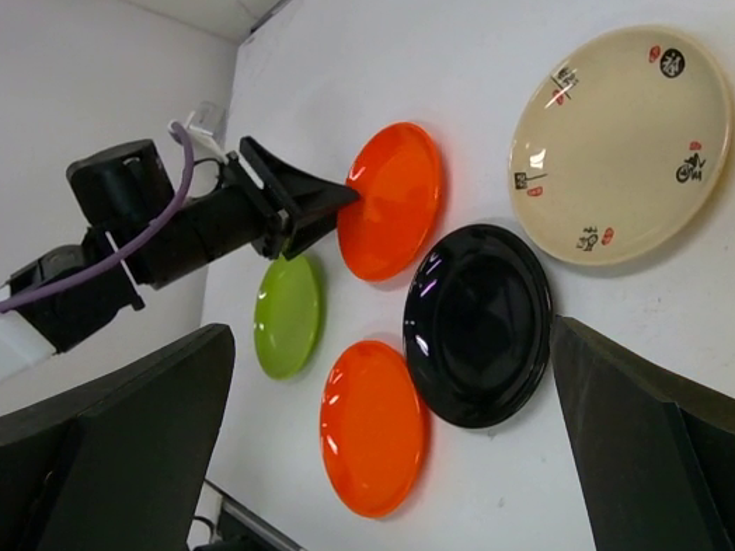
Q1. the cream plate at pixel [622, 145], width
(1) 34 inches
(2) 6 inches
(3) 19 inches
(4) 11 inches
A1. 2

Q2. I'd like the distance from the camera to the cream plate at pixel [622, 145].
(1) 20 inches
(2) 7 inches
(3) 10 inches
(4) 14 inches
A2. 4

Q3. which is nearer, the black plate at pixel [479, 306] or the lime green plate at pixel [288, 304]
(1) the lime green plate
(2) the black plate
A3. 2

